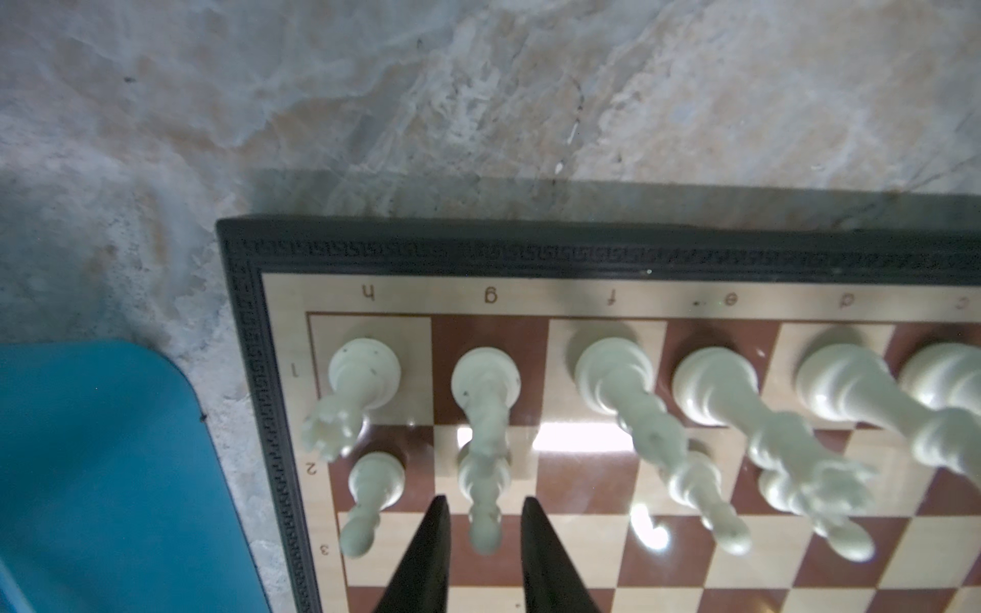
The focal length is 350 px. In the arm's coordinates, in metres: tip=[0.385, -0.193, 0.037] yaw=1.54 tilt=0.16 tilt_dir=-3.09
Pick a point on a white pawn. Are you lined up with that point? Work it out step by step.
White pawn: at (486, 529)
Going straight down, the gripper lands at: (480, 515)
Gap right in the picture ≈ 0.002 m
Gap up in the picture ≈ 0.008 m, ignoring height (the point only appears below the landing spot because of the viewpoint)
Picture right, in the arm's axes = (cos(yaw), sin(yaw)) = (cos(1.54), sin(1.54)) = (0.031, 1.000)
Picture up, in the arm's axes = (-sin(yaw), cos(yaw)) = (-1.000, 0.031)
Move = gap right × picture right + gap up × picture up = 0.002 × (0.031, 1.000) + 0.008 × (-1.000, 0.031) = (-0.008, 0.002) m
Goal = tip + move = (0.385, -0.193) + (-0.008, 0.002) = (0.377, -0.191) m
Distance to move = √((-0.008)² + 0.002²) = 0.008 m
Lined up (within 0.02 m)? 0.008 < 0.02, so yes
